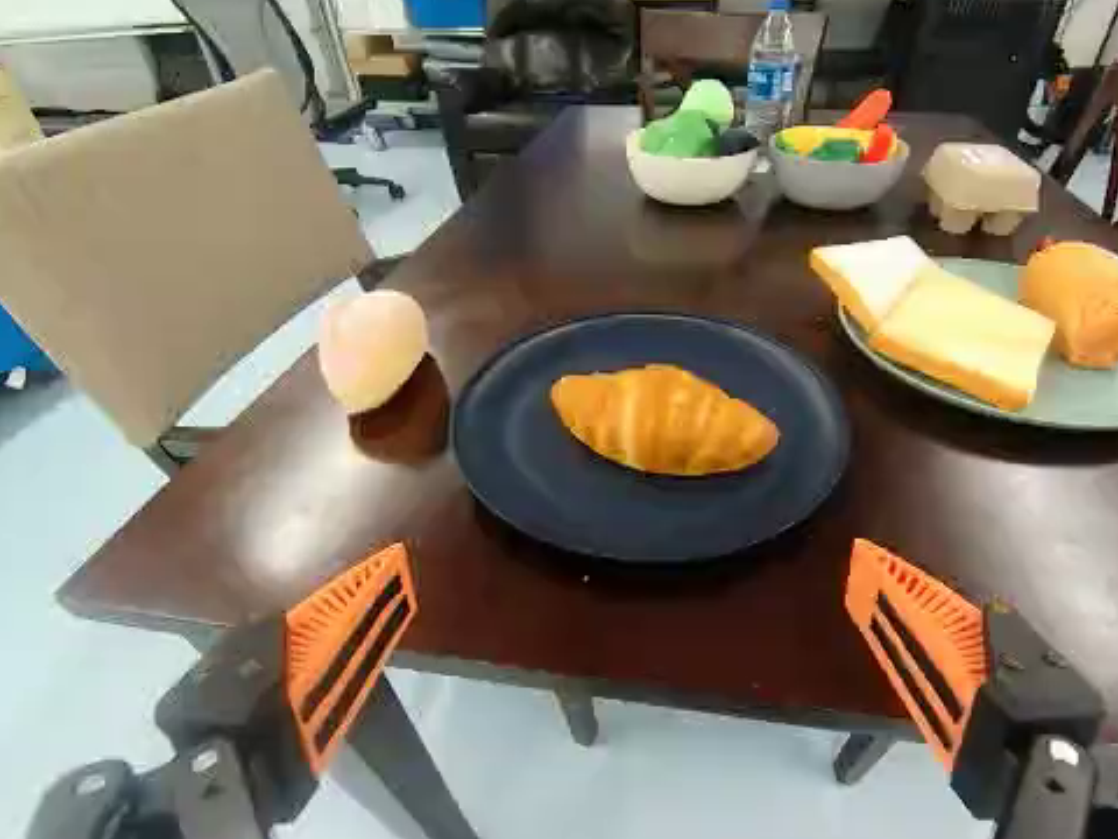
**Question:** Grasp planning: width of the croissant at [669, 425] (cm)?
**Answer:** My estimate is 6.7 centimeters.

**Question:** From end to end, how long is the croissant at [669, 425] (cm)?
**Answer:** That's around 12.7 centimeters.

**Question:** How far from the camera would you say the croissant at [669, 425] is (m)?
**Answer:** The camera is 0.319 meters from the croissant at [669, 425].

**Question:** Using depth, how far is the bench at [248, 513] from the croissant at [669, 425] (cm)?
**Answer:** I'd say 24.8 centimeters.

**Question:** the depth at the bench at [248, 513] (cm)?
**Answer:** Close to 31.9 centimeters.

